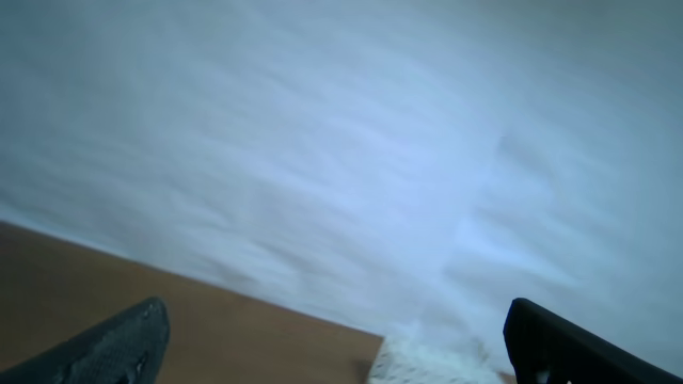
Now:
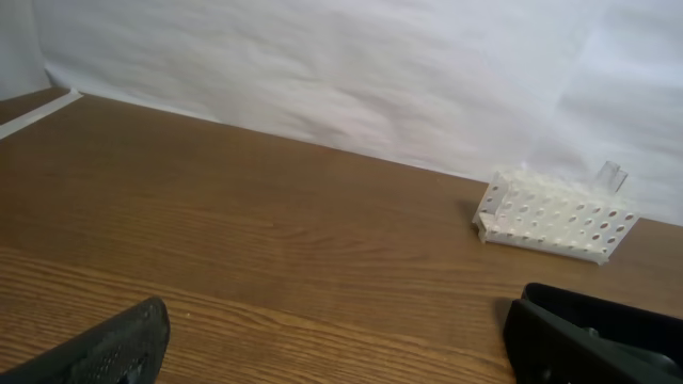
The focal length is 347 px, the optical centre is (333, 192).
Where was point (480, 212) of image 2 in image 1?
[371, 377]
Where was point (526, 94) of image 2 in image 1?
[414, 262]
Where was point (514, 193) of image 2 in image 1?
[398, 366]
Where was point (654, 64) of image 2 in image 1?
[505, 250]
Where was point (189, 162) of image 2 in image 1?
[81, 311]
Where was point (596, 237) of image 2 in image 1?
out of view
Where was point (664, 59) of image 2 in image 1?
[510, 247]
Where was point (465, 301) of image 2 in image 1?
out of view
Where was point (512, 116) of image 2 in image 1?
[404, 280]
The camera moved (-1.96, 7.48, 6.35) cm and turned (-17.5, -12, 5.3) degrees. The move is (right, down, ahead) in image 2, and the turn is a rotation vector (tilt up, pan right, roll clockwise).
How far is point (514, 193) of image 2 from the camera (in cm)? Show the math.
Match in image 1: (398, 366)
Lens distortion: small
Without the rotation = (398, 366) rotated by (17.5, 12, -5.3) degrees = (478, 245)
Parallax in y = 245 - 193 = 52 px
Pixels from centre = 245 - 192 = 53 px
Depth = (focal length · move down - pixels from centre · move ahead) / parallax = (347 · 7.48 - 53 · 6.35) / 52 = (2595.56 - 336.55) / 52 = 2259.01 / 52 = 43.4 cm
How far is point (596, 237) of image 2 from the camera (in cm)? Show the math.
Match in image 1: out of view, so can't triangulate
Depth by eye ≈ 45.1 cm
